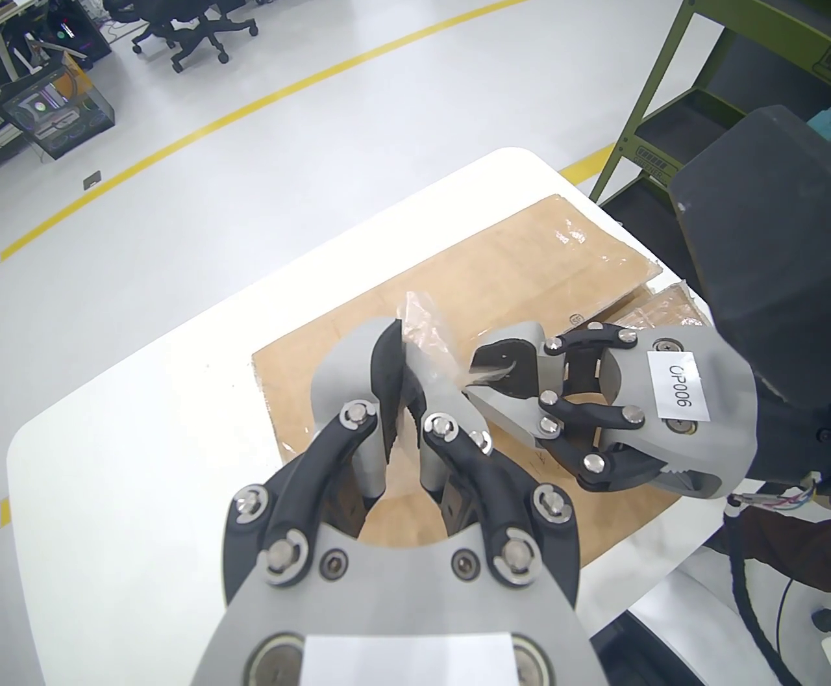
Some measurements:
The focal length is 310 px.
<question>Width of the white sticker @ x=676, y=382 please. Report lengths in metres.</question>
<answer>approximately 0.020 m</answer>
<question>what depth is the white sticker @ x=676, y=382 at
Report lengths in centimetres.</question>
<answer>approximately 13.1 cm</answer>
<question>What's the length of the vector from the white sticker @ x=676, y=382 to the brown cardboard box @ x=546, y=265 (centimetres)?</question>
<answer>approximately 15.1 cm</answer>
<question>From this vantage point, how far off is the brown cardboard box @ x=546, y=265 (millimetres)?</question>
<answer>approximately 257 mm</answer>
